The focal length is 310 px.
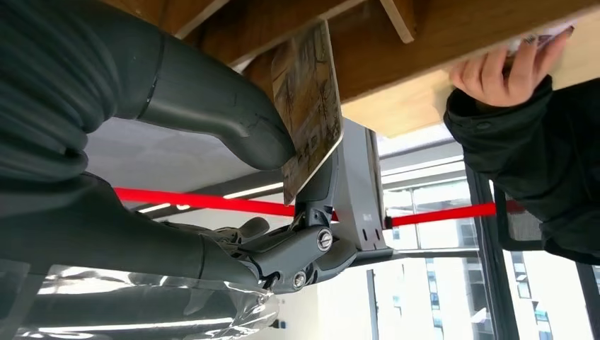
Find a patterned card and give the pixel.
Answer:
(308, 106)

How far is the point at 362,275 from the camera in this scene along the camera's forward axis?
3.944m
